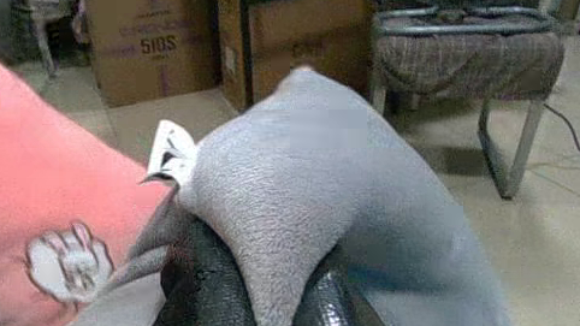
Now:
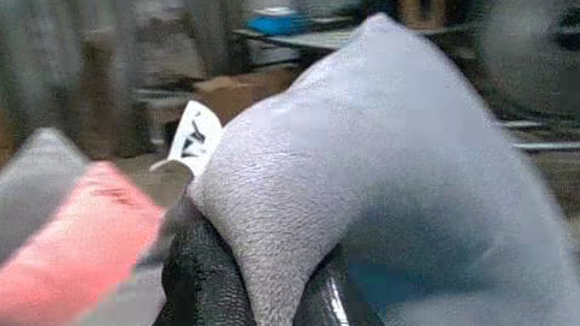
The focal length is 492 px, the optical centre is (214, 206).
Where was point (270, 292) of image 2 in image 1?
moved
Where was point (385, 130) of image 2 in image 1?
moved
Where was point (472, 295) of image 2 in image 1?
moved
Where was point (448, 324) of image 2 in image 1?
moved
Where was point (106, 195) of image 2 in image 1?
out of view
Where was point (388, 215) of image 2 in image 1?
on the gripper
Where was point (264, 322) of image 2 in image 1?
moved
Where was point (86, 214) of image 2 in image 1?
out of view
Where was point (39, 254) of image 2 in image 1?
out of view
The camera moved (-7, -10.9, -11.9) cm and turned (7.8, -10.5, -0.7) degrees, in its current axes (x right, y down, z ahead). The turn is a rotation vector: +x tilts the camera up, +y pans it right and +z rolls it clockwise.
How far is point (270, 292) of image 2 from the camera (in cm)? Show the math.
Same point in image 1: it moved, so can't triangulate
Depth by eye ≈ 6.5 cm
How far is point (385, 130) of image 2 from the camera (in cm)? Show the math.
Same point in image 1: it moved, so can't triangulate
Depth by eye ≈ 9.4 cm
